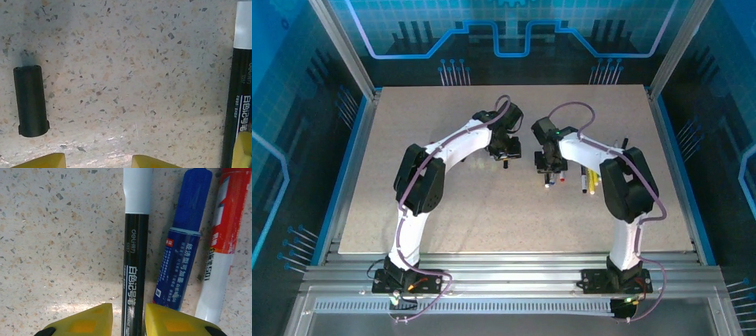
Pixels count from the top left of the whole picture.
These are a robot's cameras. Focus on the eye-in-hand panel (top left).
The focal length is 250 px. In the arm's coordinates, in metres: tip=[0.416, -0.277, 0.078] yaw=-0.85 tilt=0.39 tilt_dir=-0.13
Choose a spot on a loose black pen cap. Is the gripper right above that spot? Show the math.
Loose black pen cap: pixel (30, 101)
Where the gripper would land: (68, 111)
Error right in the picture ≈ -0.022 m
Error up in the picture ≈ 0.013 m
Picture right, in the arm's axes = (cos(yaw), sin(yaw)) = (cos(-0.85), sin(-0.85)) = (0.660, -0.751)
Picture up, in the arm's axes = (-sin(yaw), cos(yaw)) = (0.751, 0.660)
Move = error right × picture right + error up × picture up = -0.022 × (0.660, -0.751) + 0.013 × (0.751, 0.660) = (-0.005, 0.025) m
Goal = tip + move = (0.416, -0.277) + (-0.005, 0.025) = (0.411, -0.252) m
Length of the move = √((-0.005)² + 0.025²) = 0.025 m
Lined up (within 0.02 m)? 0.025 ≥ 0.02, so no
